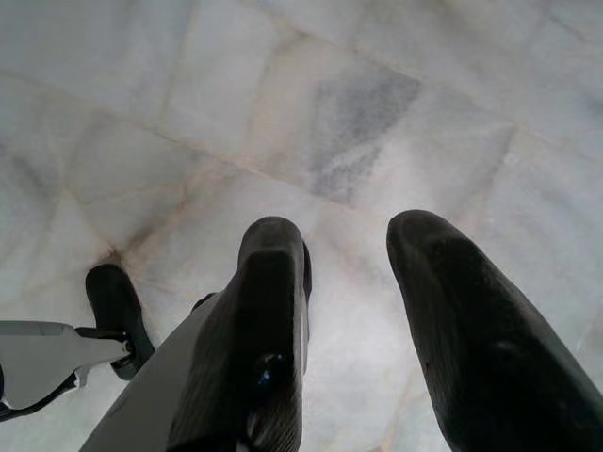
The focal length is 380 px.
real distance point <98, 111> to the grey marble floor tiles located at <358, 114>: 17.5 inches
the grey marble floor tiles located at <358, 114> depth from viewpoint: 25.0 inches
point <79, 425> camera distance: 25.1 inches
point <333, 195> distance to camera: 25.0 inches
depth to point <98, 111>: 25.1 inches
